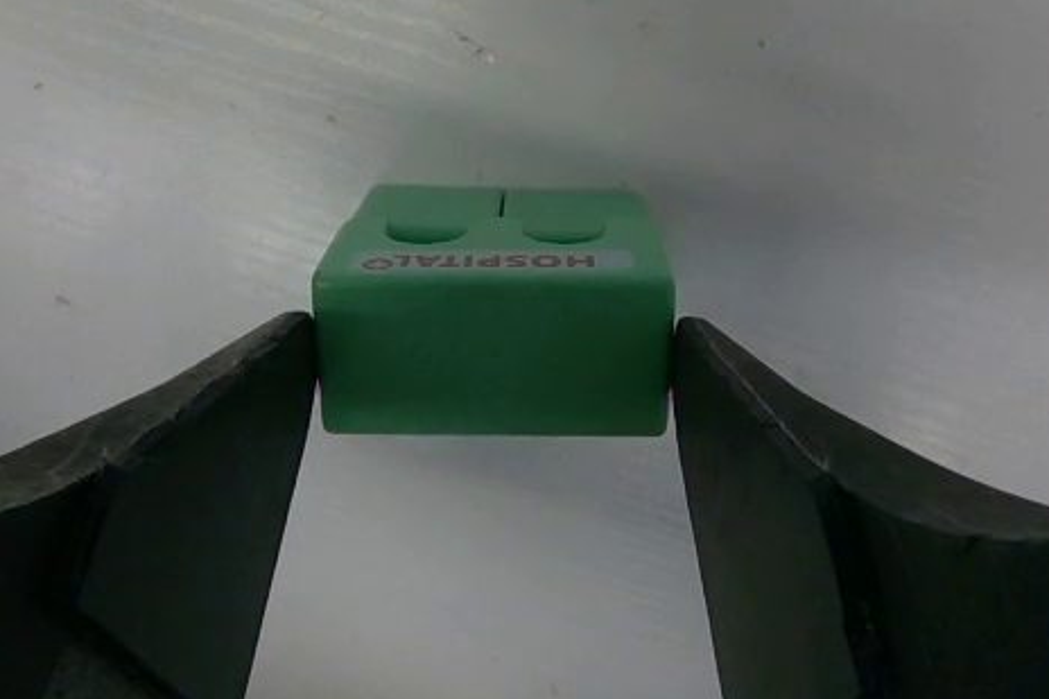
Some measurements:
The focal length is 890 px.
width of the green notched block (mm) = 58
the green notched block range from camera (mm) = 143
